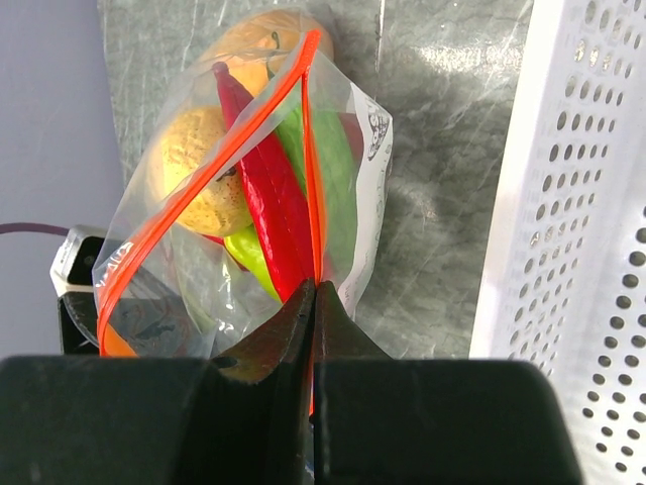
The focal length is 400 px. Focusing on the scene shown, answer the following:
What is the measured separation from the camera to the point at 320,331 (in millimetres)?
94

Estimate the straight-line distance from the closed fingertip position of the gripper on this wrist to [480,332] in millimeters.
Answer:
72

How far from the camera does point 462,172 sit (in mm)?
245

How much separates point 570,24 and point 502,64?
0.310 feet

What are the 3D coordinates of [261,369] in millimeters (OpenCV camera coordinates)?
(-12, 23, 71)

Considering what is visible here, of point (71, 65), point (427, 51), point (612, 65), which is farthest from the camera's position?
point (71, 65)

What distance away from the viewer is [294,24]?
237 millimetres

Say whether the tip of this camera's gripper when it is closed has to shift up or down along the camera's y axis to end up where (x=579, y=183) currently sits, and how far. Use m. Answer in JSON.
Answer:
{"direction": "up", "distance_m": 0.043}

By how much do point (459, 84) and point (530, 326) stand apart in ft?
0.466

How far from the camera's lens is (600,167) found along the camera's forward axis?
0.178 meters

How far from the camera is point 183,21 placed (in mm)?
415

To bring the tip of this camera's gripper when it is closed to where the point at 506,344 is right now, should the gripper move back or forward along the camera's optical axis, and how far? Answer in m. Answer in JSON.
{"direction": "forward", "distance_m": 0.022}

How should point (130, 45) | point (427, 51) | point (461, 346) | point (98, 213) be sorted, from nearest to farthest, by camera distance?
1. point (427, 51)
2. point (461, 346)
3. point (130, 45)
4. point (98, 213)

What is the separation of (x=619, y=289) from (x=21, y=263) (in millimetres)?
746

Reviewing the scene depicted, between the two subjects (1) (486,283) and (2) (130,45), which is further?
(2) (130,45)

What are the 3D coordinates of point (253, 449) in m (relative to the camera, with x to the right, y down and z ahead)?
(-0.011, 0.029, 0.054)

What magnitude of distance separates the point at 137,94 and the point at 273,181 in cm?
45.6

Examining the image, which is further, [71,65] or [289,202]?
[71,65]

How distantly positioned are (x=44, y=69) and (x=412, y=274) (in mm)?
604

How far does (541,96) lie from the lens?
12.9cm

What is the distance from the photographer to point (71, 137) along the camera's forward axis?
0.607 m

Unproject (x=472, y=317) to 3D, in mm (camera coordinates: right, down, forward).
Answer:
(95, 52, 265)

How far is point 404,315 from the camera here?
1.003ft

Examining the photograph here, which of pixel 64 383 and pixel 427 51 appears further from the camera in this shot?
pixel 427 51

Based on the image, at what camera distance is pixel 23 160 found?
0.572 m

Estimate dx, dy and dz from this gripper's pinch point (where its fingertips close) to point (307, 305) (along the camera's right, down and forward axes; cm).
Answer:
(-0.1, 0.0, -3.4)

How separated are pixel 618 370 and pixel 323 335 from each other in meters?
0.198
